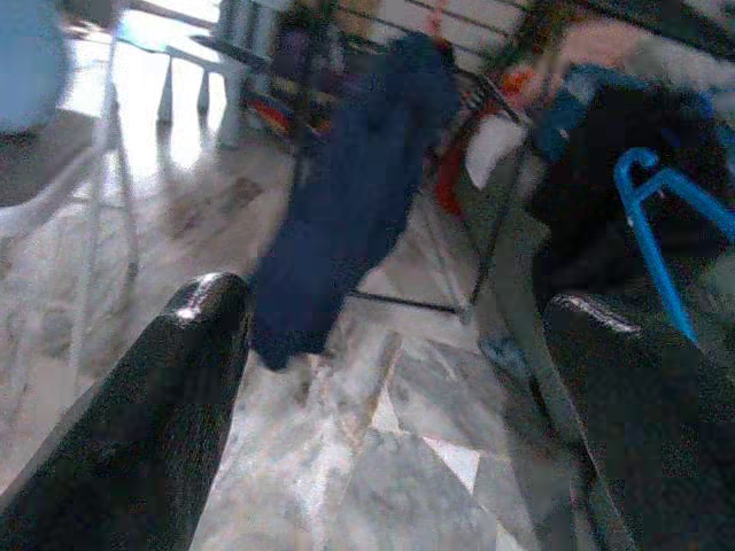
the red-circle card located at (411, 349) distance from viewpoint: Red-circle card not visible.
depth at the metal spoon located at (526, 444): Not in this picture.
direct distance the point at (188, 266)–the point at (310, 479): 0.596 meters.
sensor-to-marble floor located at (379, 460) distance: 0.921 meters.
